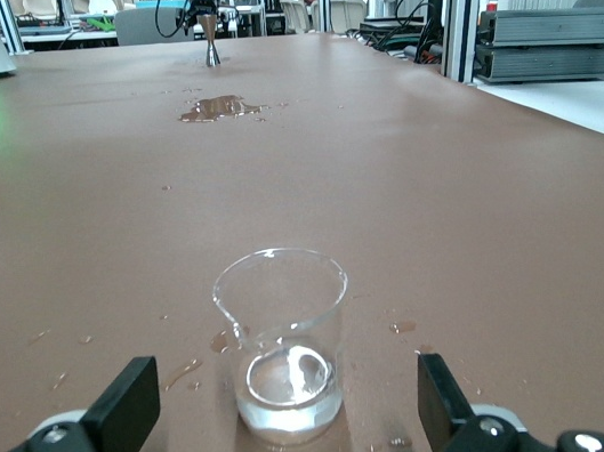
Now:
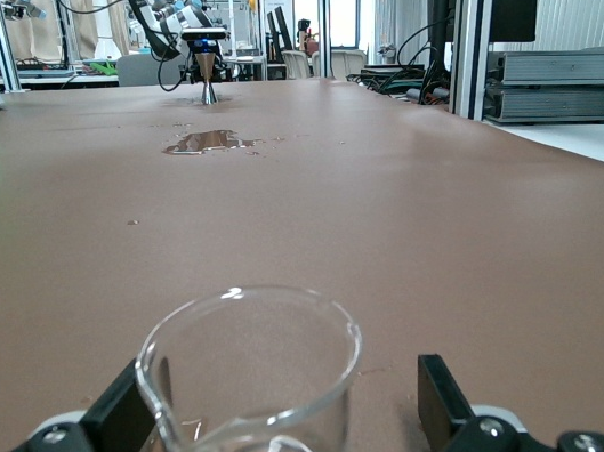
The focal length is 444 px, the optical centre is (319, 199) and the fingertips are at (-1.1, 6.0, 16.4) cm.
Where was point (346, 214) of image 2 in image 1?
[346, 177]
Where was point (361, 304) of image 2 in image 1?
[362, 263]
